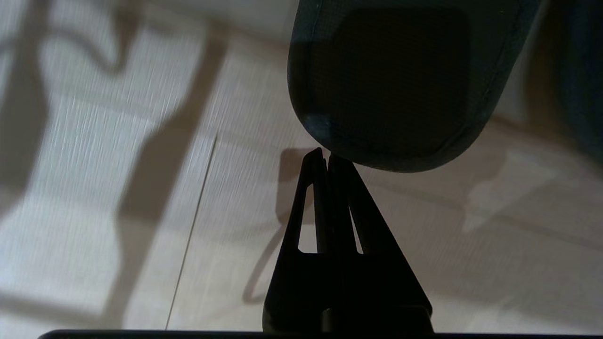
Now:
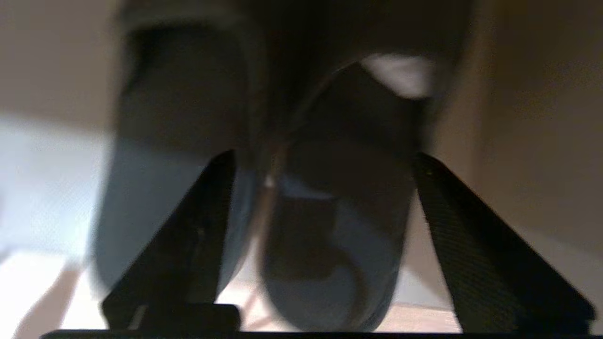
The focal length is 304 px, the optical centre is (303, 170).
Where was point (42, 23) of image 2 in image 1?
out of view
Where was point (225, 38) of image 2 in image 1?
out of view
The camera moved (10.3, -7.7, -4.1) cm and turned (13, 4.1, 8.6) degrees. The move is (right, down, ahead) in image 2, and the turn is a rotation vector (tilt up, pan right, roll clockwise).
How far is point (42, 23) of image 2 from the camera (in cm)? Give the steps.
Match in image 1: out of view, so can't triangulate
Depth by eye ≈ 15.5 cm
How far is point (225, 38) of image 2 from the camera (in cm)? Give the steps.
Match in image 1: out of view, so can't triangulate
Depth by eye ≈ 15.8 cm
